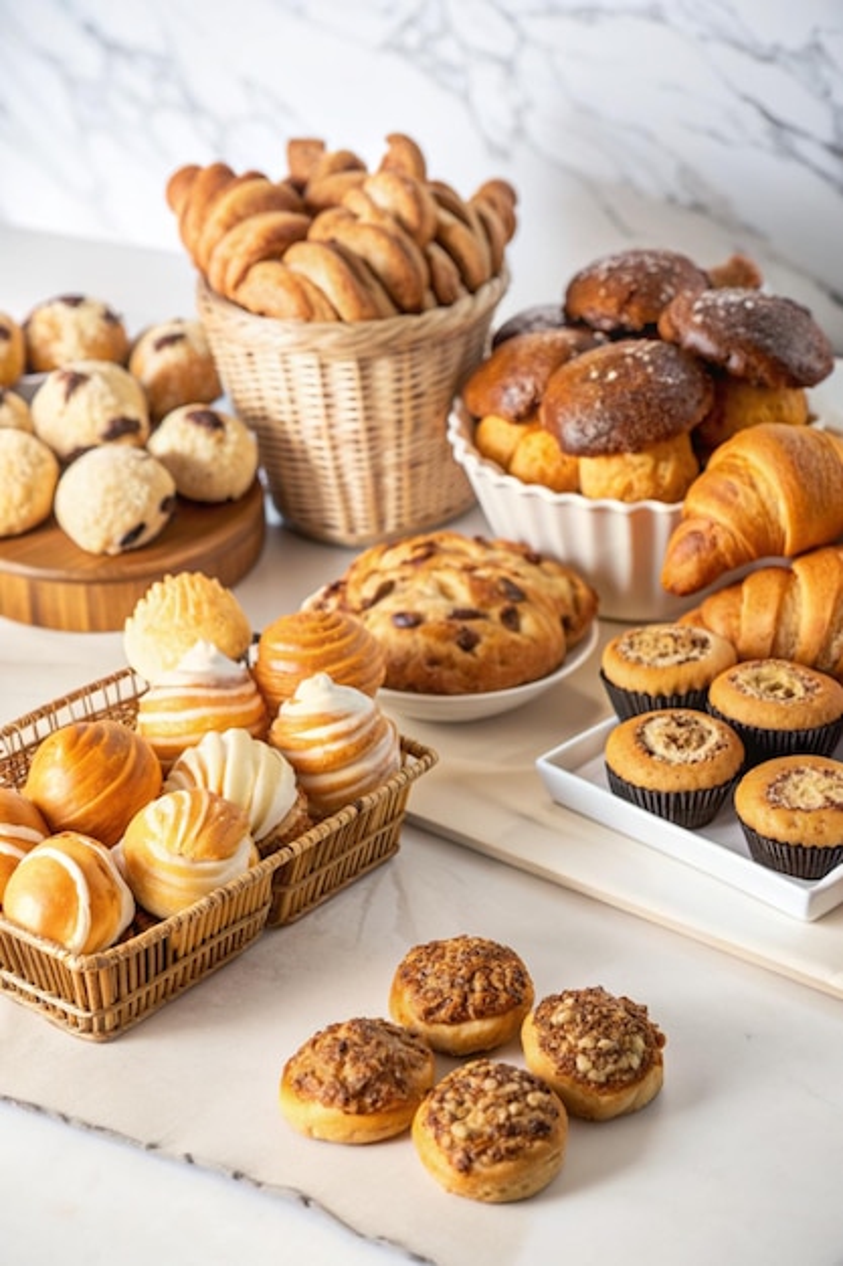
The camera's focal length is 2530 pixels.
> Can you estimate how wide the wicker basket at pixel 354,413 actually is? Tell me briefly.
Somewhere near 0.19 m.
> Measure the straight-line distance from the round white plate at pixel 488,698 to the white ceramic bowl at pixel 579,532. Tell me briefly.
I get 0.14 m.
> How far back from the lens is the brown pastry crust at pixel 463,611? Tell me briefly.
That's 1.32 m.
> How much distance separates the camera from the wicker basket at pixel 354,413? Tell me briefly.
1.45 m or so.
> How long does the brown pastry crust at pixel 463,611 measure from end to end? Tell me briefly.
It measures roughly 0.15 m.
